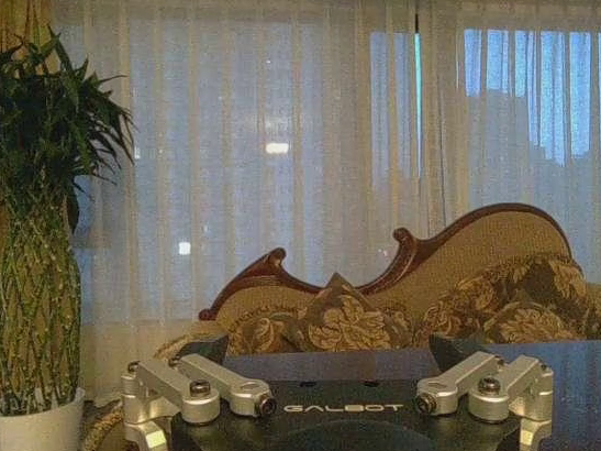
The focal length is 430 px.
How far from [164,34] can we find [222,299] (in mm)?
1573

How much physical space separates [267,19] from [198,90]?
22.43 inches

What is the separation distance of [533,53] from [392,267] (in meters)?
1.760

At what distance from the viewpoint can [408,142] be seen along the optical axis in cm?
259.9

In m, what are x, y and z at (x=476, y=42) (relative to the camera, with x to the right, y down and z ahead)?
(1.065, -1.106, 2.638)

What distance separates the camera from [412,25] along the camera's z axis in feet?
8.504

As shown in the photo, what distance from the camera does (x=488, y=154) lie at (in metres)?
2.649

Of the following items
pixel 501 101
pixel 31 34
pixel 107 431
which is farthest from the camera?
pixel 501 101

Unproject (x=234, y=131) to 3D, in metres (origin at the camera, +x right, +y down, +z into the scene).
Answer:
(-0.377, -0.537, 2.514)

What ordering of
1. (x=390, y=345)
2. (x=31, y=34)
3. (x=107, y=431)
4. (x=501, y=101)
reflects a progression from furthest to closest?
(x=501, y=101)
(x=31, y=34)
(x=390, y=345)
(x=107, y=431)

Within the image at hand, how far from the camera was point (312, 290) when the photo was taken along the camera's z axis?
1.879 metres

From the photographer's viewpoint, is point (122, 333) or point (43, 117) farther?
point (122, 333)

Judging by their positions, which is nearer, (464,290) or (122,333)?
(464,290)

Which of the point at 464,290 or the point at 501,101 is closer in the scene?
the point at 464,290

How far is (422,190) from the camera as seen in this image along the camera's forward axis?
261.3 centimetres

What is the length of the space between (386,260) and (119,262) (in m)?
1.541

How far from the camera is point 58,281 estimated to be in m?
1.685

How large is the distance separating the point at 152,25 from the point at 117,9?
0.203 meters

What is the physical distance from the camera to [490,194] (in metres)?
2.646

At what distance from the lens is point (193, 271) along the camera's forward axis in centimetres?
250.2

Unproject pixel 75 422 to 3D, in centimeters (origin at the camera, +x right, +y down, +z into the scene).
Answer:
(-90.7, 79.5, 171.4)

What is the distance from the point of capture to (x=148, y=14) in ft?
8.060

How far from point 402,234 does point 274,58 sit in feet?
4.283
